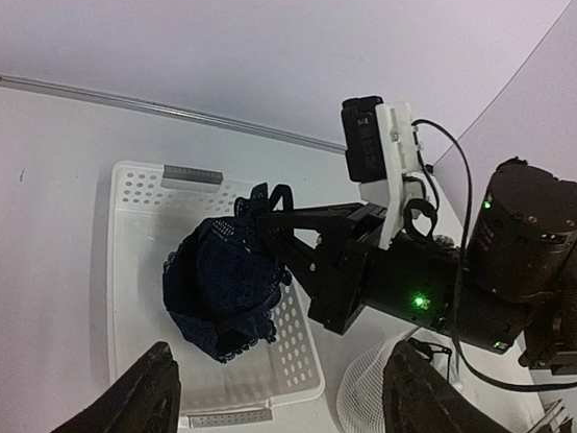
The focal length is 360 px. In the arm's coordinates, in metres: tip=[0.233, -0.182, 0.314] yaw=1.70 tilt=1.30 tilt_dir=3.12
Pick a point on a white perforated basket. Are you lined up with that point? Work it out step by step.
White perforated basket: pixel (154, 211)
Spot straight below the gripper: (143, 430)
Error right in the picture: about -0.043 m (measured parallel to the ground, though from here the point appears right of the landing spot)
Error up in the picture: about 0.281 m
Picture right, in the arm's axes = (cos(yaw), sin(yaw)) = (cos(1.70), sin(1.70)) = (-0.129, 0.992)
Picture up, in the arm's axes = (-sin(yaw), cos(yaw)) = (-0.992, -0.129)
Move = error right * picture right + error up * picture up = -0.043 * (-0.129, 0.992) + 0.281 * (-0.992, -0.129) = (-0.273, -0.079) m
New position = tip + move = (0.233, -0.182) + (-0.273, -0.079) = (-0.040, -0.261) m
Length of the move = sqrt((-0.273)^2 + (-0.079)^2) = 0.284 m
Lined up (within 0.02 m)? 0.284 >= 0.02, so no
